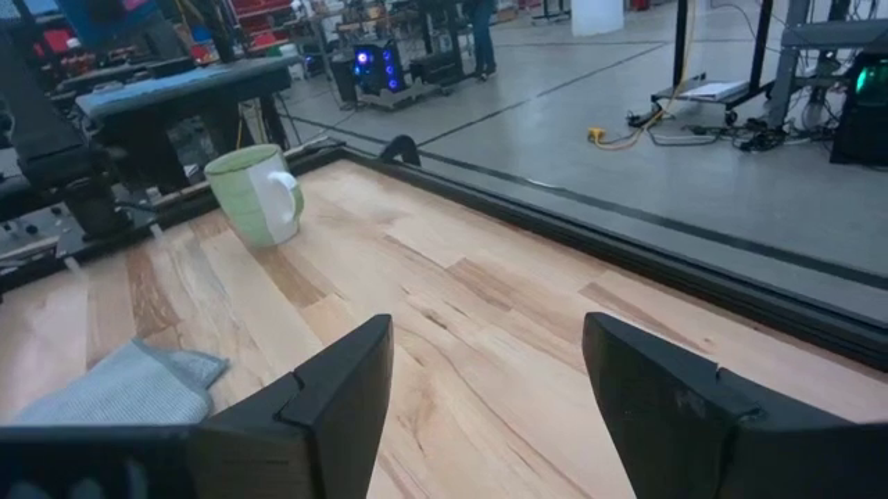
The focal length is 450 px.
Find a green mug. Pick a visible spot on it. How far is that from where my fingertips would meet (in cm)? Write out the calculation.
Where the fingertips would meet: at (489, 328), depth ≈ 10.9 cm
Green mug: at (254, 186), depth ≈ 49.3 cm
Ahead = object depth - fingertip depth = 49.3 - 10.9 = 38.4 cm
Right of the fingertips ≈ -22.0 cm
Down from the fingertips ≈ -9.0 cm
Distance = sqrt(ahead^2 + right^2 + down^2) = sqrt(38.4^2 + (-22.0)^2 + (-9.0)^2) = 45.2 cm
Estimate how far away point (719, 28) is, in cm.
424.2
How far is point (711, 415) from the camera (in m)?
0.062
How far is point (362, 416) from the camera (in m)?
0.080
